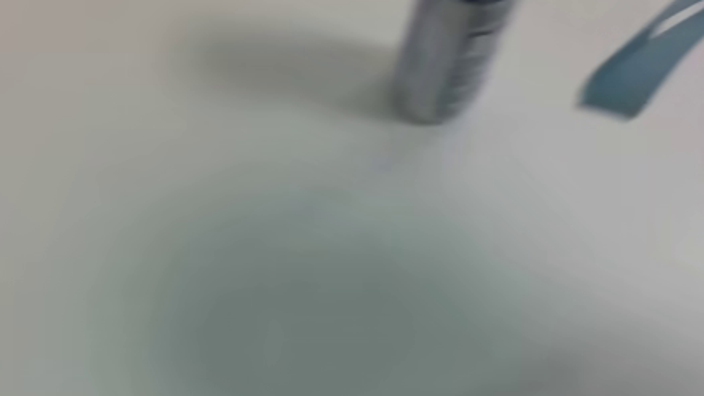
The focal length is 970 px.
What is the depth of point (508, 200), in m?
0.538
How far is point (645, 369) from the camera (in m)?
0.510
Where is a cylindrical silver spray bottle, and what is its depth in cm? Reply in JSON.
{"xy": [449, 47], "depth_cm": 49.6}
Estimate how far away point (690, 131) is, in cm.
56.8
